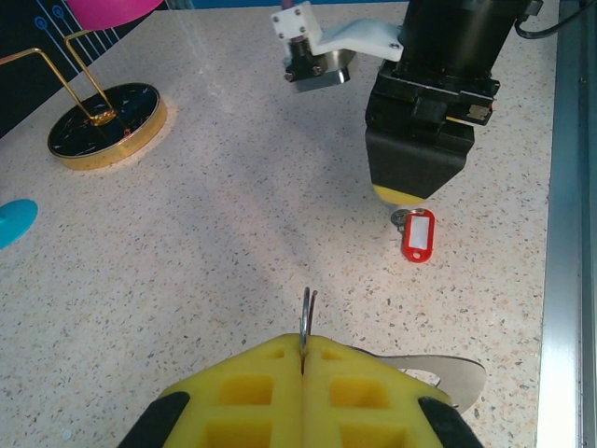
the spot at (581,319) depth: 231 millimeters.
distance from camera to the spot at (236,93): 477 millimeters.
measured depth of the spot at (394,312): 258 millimeters.
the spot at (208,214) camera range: 354 millimeters.
